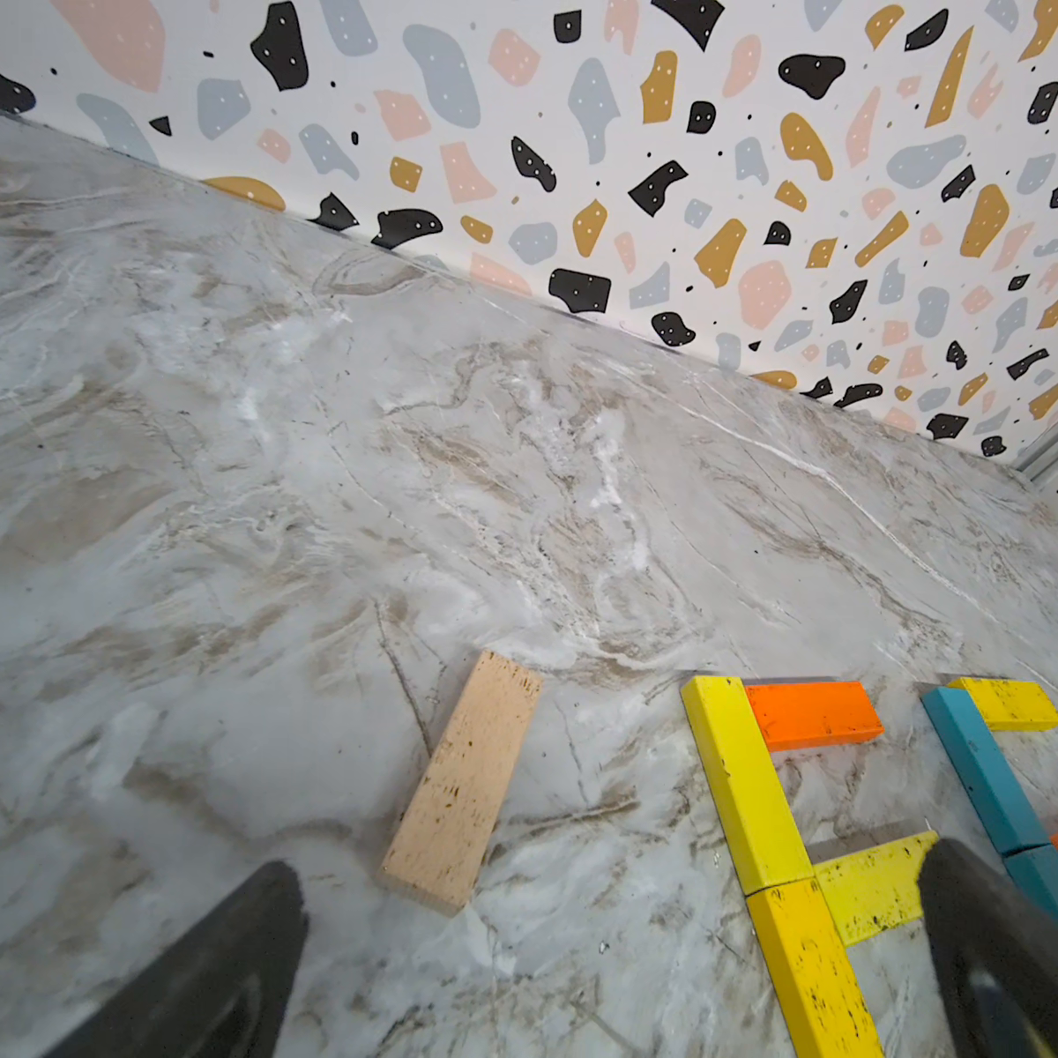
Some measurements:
Input: Determine whether the beige plank near (465,791) is narrower than 53mm.
Output: Yes
Input: Which is the far one, the beige plank near (465,791) or the yellow cap plank near (1007,703)? Answer in a sentence.
Output: Given the beige plank near (465,791) and the yellow cap plank near (1007,703), the farther one from the lens is the yellow cap plank.
Input: Between the yellow cap plank near (1007,703) and the beige plank near (465,791), what's the distance? Answer in a sentence.
Output: The straight-line distance between the yellow cap plank near (1007,703) and the beige plank near (465,791) is 369mm.
